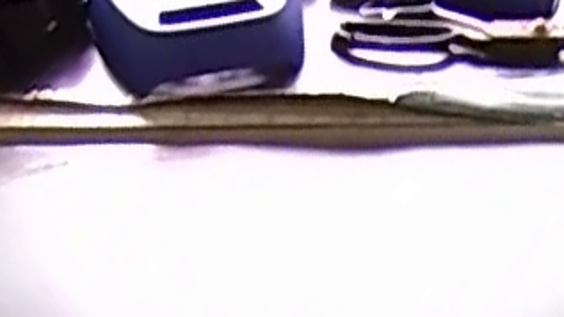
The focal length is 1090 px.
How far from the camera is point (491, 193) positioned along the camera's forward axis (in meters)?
0.760

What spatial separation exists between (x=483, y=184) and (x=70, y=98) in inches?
12.12

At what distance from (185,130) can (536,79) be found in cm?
25.1

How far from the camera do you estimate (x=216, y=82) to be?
82.6 centimetres

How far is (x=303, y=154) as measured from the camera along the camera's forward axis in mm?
758

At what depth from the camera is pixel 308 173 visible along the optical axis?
2.486 ft

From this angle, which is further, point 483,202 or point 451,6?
point 451,6

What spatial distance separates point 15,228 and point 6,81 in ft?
0.620

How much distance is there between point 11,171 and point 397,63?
0.306 meters

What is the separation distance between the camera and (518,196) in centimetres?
75.9

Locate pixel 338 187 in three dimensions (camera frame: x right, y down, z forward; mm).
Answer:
(40, 20, 758)

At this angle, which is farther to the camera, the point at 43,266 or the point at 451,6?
the point at 451,6

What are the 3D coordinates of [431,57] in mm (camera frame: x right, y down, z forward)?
(114, -77, 834)

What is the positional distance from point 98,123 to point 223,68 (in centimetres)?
11.0

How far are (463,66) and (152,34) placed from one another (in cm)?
23.3

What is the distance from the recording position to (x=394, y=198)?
762 mm

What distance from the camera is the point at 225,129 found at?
29.88 inches

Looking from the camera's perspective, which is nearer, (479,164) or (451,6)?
(479,164)

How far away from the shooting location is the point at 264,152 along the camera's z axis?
0.758 metres

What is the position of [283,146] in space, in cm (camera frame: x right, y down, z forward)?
(0.1, -0.8, 76.0)

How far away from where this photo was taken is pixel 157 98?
0.797 m
